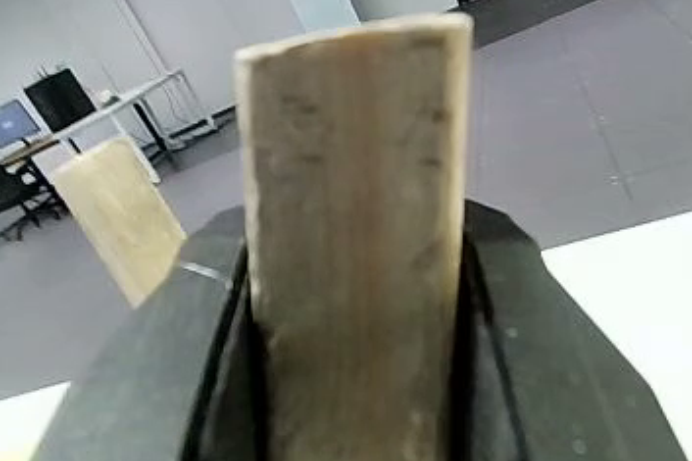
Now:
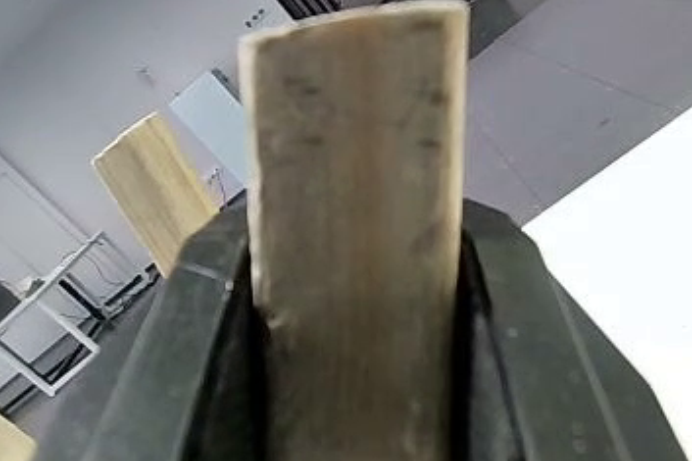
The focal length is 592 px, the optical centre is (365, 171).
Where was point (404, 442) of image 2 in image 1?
moved
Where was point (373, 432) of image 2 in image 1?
moved
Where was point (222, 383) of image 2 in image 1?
on the gripper
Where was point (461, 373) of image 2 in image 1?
on the gripper
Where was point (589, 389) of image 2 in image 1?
on the gripper
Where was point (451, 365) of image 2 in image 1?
on the gripper
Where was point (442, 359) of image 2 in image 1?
on the gripper
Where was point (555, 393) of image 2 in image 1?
on the gripper
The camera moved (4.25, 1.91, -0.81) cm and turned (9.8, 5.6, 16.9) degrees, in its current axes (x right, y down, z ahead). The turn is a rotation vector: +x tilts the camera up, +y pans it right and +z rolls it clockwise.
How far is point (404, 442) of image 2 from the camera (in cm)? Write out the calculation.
Same point in image 1: it moved, so can't triangulate
Depth by eye: about 6.7 cm
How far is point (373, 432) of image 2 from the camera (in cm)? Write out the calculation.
Same point in image 1: it moved, so can't triangulate
Depth by eye: about 6.6 cm
